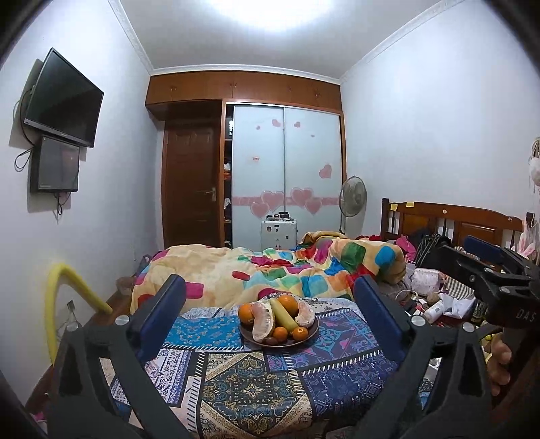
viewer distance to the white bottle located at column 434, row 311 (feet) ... 2
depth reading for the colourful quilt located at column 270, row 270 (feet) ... 3
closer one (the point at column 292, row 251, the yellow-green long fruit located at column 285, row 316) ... yellow-green long fruit located at column 285, row 316
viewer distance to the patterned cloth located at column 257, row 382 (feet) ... 1
